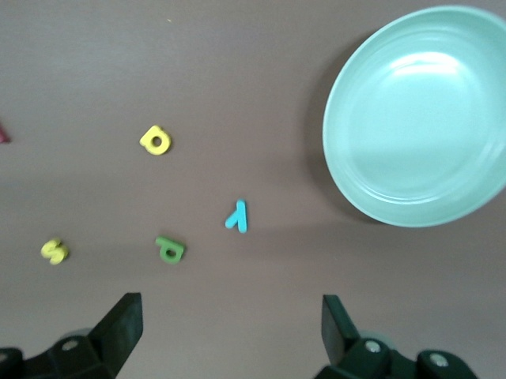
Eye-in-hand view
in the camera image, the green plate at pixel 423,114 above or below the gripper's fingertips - Above
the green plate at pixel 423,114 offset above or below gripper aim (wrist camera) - 11.8 centimeters up
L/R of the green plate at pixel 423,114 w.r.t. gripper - Right
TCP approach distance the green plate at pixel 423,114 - 14.8 centimeters
